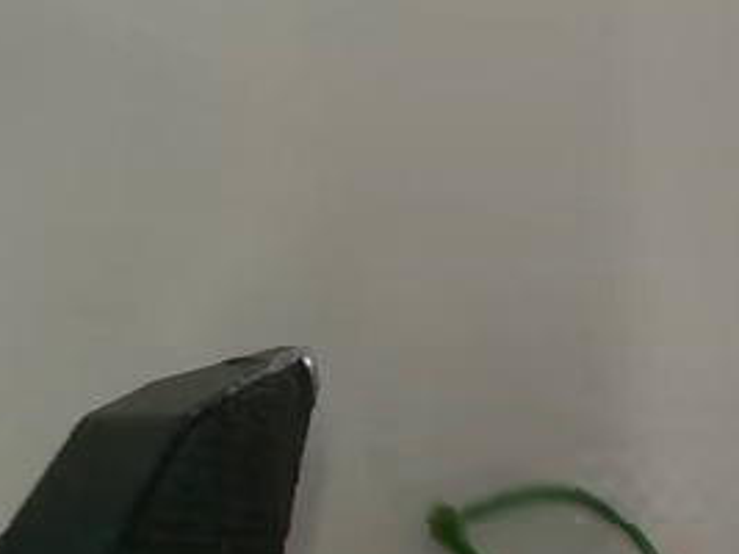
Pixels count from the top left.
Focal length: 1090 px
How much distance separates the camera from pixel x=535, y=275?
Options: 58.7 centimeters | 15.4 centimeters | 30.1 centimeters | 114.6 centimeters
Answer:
15.4 centimeters
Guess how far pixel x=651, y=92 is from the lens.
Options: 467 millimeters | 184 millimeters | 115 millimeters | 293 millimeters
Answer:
184 millimeters
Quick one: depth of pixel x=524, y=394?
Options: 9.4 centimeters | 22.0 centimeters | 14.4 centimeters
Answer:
14.4 centimeters
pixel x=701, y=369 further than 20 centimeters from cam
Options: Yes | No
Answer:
No
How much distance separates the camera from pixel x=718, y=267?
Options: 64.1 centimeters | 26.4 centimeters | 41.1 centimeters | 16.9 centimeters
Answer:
16.9 centimeters
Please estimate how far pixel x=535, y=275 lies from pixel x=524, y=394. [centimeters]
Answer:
1.9 centimeters
